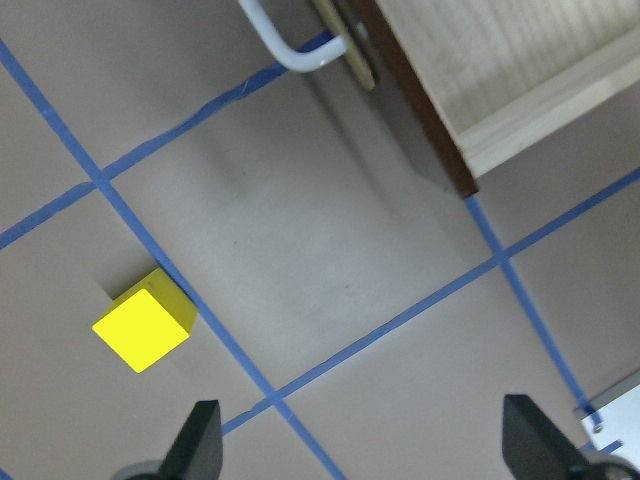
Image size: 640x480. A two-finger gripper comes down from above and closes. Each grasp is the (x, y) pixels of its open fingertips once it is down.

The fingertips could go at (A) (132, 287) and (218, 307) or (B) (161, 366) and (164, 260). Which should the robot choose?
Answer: B

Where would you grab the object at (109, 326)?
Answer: [[93, 319], [209, 316]]

